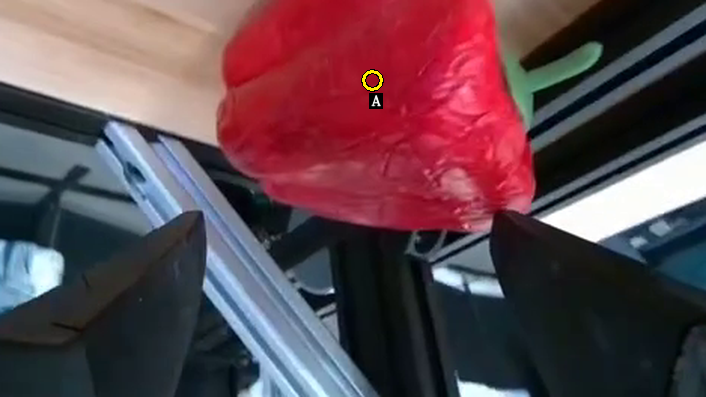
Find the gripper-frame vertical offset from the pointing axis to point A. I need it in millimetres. 33 up
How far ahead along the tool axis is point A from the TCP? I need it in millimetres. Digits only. 8
